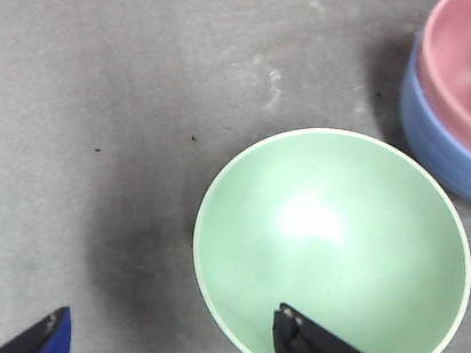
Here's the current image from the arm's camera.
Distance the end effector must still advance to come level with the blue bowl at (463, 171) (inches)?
~7.3 inches
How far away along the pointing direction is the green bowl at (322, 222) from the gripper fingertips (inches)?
~8.6 inches
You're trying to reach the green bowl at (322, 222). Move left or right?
Right
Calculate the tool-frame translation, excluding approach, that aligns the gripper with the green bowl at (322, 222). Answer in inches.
Right: 4.1 inches; down: 2.2 inches
